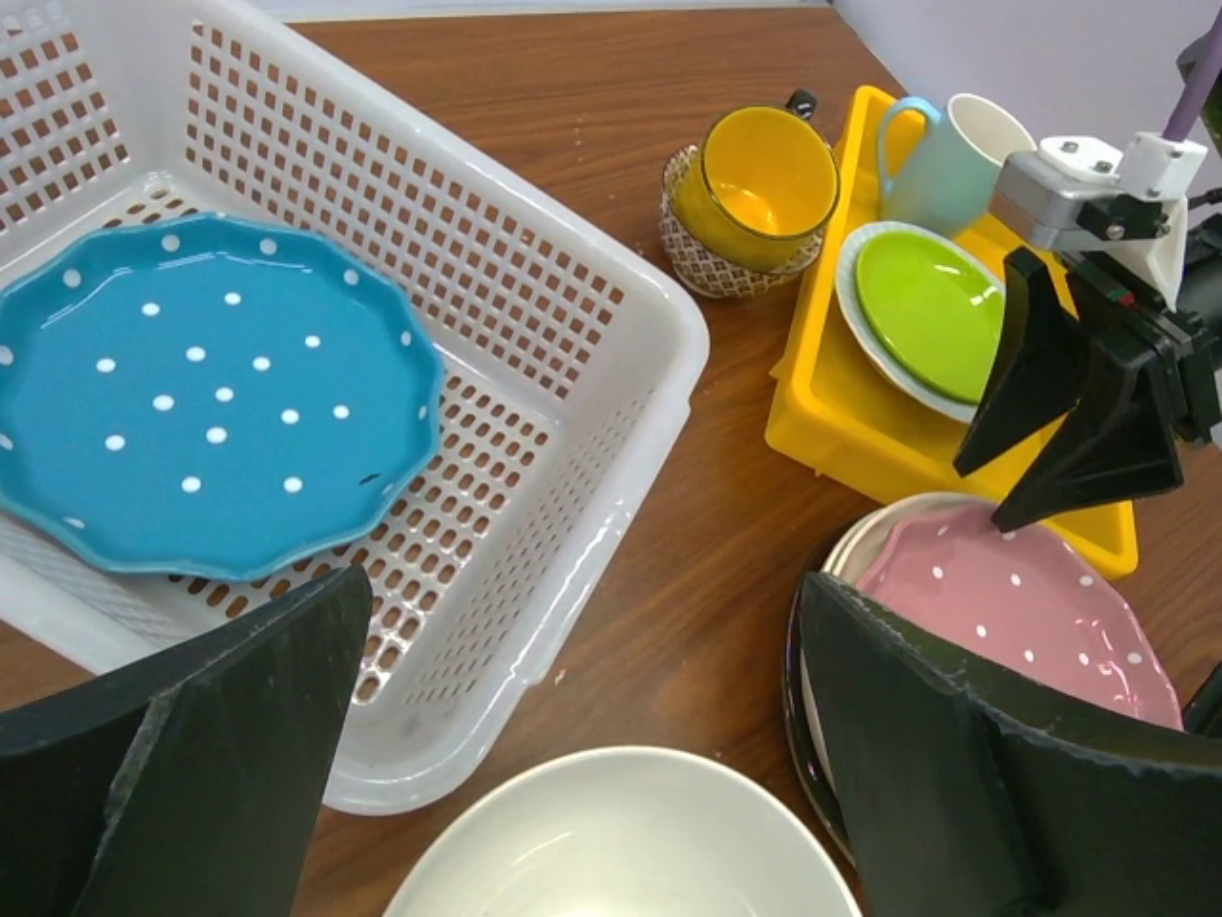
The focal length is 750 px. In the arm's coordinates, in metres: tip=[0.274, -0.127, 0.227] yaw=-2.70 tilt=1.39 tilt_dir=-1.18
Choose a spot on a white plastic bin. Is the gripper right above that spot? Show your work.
White plastic bin: at (149, 109)
Where the gripper would land: (486, 710)
Error right in the image ~ -0.194 m
Error up in the image ~ 0.298 m
Image right, in the arm's axes = (cos(yaw), sin(yaw)) = (cos(-2.70), sin(-2.70)) = (-0.904, -0.427)
Image up, in the arm's axes = (-sin(yaw), cos(yaw)) = (0.427, -0.904)
Move = error right * image right + error up * image up = -0.194 * (-0.904, -0.427) + 0.298 * (0.427, -0.904) = (0.303, -0.187) m
Target = tip + move = (0.274, -0.127) + (0.303, -0.187) = (0.577, -0.314) m
Length of the move = sqrt(0.303**2 + (-0.187)**2) = 0.356 m
Lined up (within 0.02 m)? 0.356 >= 0.02, so no
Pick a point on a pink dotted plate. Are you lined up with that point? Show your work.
Pink dotted plate: at (1016, 597)
Where the gripper would land: (486, 710)
Error right in the image ~ 0.271 m
Error up in the image ~ 0.083 m
Image right, in the arm's axes = (cos(yaw), sin(yaw)) = (cos(-2.70), sin(-2.70)) = (-0.904, -0.427)
Image up, in the arm's axes = (-sin(yaw), cos(yaw)) = (0.427, -0.904)
Move = error right * image right + error up * image up = 0.271 * (-0.904, -0.427) + 0.083 * (0.427, -0.904) = (-0.210, -0.191) m
Target = tip + move = (0.274, -0.127) + (-0.210, -0.191) = (0.064, -0.318) m
Length of the move = sqrt((-0.210)**2 + (-0.191)**2) = 0.284 m
Lined up (within 0.02 m)? 0.284 >= 0.02, so no
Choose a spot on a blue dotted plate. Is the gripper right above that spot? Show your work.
Blue dotted plate: at (222, 390)
Where the gripper would land: (486, 710)
Error right in the image ~ -0.127 m
Error up in the image ~ 0.155 m
Image right, in the arm's axes = (cos(yaw), sin(yaw)) = (cos(-2.70), sin(-2.70)) = (-0.904, -0.427)
Image up, in the arm's axes = (-sin(yaw), cos(yaw)) = (0.427, -0.904)
Move = error right * image right + error up * image up = -0.127 * (-0.904, -0.427) + 0.155 * (0.427, -0.904) = (0.181, -0.086) m
Target = tip + move = (0.274, -0.127) + (0.181, -0.086) = (0.455, -0.213) m
Length of the move = sqrt(0.181**2 + (-0.086)**2) = 0.200 m
Lined up (within 0.02 m)? 0.200 >= 0.02, so no
